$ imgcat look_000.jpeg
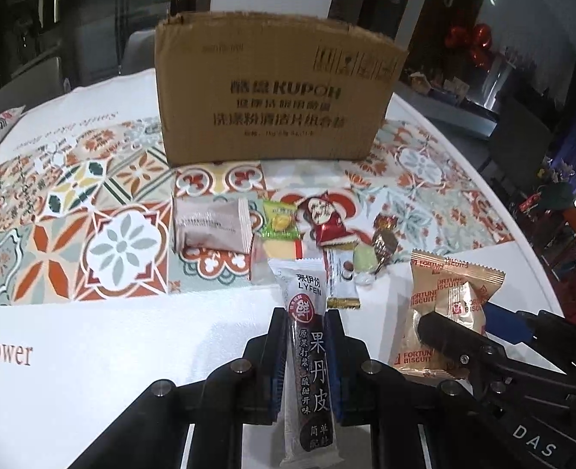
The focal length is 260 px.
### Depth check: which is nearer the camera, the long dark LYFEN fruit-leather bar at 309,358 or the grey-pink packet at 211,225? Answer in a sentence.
In the comparison between the long dark LYFEN fruit-leather bar at 309,358 and the grey-pink packet at 211,225, the closer to the camera is the long dark LYFEN fruit-leather bar.

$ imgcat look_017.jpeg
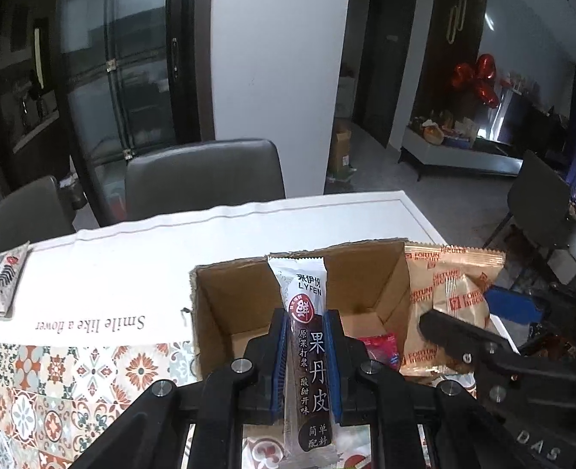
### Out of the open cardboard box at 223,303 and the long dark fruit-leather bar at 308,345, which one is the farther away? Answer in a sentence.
When the open cardboard box at 223,303 and the long dark fruit-leather bar at 308,345 are compared by camera distance, the farther is the open cardboard box.

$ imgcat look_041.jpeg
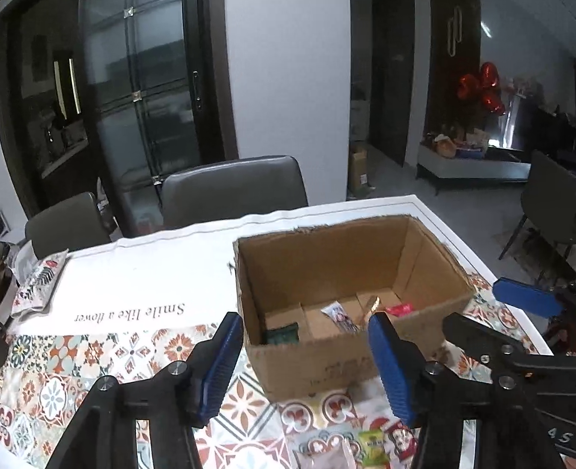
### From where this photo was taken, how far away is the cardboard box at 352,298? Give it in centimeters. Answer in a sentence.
The z-distance from the camera to the cardboard box at 352,298 is 39.3 cm.

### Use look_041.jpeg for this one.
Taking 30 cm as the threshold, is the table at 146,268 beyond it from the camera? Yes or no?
yes

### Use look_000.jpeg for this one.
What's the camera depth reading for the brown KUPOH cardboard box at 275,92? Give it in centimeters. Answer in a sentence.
Along the camera's viewing axis, the brown KUPOH cardboard box at 275,92 is 21.3 cm out.

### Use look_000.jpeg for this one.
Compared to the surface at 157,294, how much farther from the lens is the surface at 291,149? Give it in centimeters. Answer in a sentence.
Measured from the camera, the surface at 291,149 sits behind the surface at 157,294 by 10.1 cm.

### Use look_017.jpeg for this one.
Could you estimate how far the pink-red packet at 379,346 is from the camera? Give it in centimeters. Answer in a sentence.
From where the picture was taken, the pink-red packet at 379,346 is about 29.3 cm away.

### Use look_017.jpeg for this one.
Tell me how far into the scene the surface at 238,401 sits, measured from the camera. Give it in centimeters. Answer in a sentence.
The distance from the camera to the surface at 238,401 comes out to 6.9 cm.

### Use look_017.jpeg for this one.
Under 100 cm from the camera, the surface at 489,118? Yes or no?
no

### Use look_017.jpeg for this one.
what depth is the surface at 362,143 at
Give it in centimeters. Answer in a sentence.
The distance from the camera to the surface at 362,143 is 264.3 cm.

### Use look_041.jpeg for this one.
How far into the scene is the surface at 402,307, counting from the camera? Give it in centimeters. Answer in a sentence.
Looking through the camera, the surface at 402,307 is about 34.1 cm away.

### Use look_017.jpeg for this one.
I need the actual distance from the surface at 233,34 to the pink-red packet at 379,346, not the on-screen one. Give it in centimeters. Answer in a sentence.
Taking depth into account, the surface at 233,34 and the pink-red packet at 379,346 are 118.7 cm apart.

